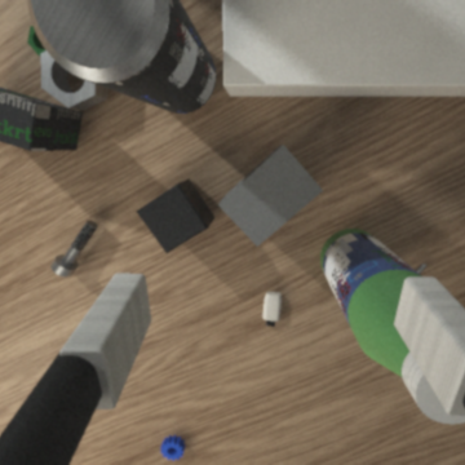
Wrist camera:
[INFO] Cam-frame gripper up/down to face the nut at 61,87: up
[INFO] Image-frame vertical shift to point the gripper at the plug: down
[INFO] in-plane offset from the gripper's centerline to the spot at 85,149: left 5.5 inches / up 0.8 inches
[INFO] tool-frame planar TCP move to the box at 4,115: left 6.4 inches / up 2.0 inches
[INFO] gripper-frame offset to the bottle: right 2.1 inches / down 1.3 inches / forward 1.5 inches
[INFO] the can lateral offset from the gripper axis: left 2.1 inches
